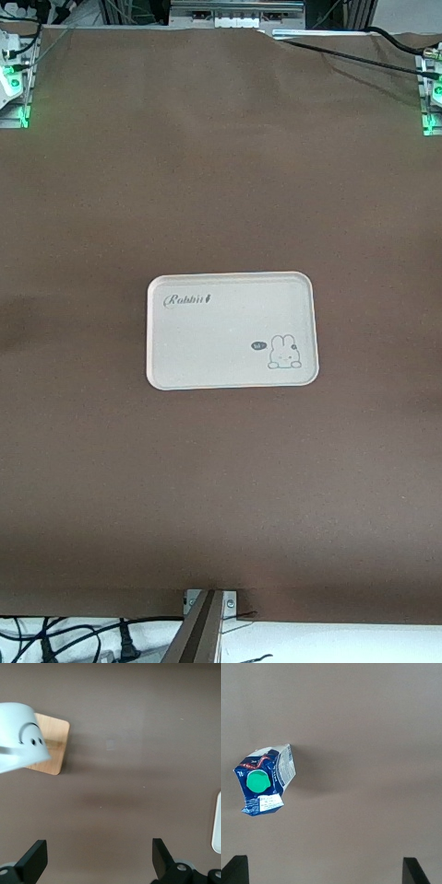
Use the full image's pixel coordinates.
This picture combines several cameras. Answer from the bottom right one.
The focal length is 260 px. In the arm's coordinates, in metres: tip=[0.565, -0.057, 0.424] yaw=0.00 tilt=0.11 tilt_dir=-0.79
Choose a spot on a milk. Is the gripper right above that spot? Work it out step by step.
Milk: pixel (266, 781)
Going straight down, the gripper lands at: (322, 758)
Offset right in the image ~ -0.085 m
Offset up in the image ~ -0.004 m
Image right, in the arm's axes = (cos(yaw), sin(yaw)) = (cos(0.00), sin(0.00)) = (1.000, 0.000)
Image up, in the arm's axes = (-sin(yaw), cos(yaw)) = (0.000, 1.000)
Move = offset right * image right + offset up * image up = -0.085 * (1.000, 0.000) + (-0.004) * (0.000, 1.000) = (-0.085, -0.004) m
New position = tip + move = (0.565, -0.057) + (-0.085, -0.004) = (0.480, -0.061) m
Distance to move = sqrt((-0.085)**2 + (-0.004)**2) = 0.085 m
Lined up (within 0.02 m)? 0.085 >= 0.02, so no
